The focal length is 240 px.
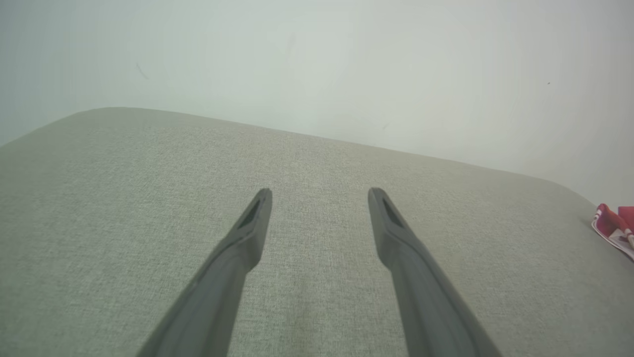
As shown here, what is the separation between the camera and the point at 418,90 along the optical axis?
1.888 feet

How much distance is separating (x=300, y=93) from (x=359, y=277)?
47.9 cm

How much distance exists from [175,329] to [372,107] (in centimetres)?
61.1

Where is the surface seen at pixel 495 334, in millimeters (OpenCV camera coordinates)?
(144, 118, 189)

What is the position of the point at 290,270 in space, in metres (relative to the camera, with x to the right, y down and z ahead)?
(-0.023, 0.066, 0.195)

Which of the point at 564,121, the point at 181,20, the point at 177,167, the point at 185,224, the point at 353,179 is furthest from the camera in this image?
the point at 564,121

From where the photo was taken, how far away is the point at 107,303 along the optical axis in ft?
0.498

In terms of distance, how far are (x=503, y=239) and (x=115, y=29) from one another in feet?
2.547

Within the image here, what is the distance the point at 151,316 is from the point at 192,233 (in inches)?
2.71

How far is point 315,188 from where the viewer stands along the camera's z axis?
285 millimetres

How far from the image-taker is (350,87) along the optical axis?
56.3 centimetres

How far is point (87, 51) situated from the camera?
488mm

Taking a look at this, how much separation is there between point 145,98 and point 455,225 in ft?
2.228

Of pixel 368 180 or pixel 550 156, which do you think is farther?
pixel 550 156

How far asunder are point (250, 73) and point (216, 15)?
124 millimetres

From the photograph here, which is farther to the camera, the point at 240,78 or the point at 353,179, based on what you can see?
the point at 240,78

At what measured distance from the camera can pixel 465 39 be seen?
0.517 meters

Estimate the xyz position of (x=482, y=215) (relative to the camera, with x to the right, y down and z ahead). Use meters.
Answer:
(0.218, 0.034, 0.316)

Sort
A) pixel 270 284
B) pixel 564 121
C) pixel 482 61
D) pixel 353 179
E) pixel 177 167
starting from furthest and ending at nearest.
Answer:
pixel 564 121 > pixel 482 61 > pixel 353 179 > pixel 177 167 > pixel 270 284

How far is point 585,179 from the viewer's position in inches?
29.32

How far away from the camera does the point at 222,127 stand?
395mm

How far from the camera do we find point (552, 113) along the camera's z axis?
620mm

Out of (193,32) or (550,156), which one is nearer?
(193,32)
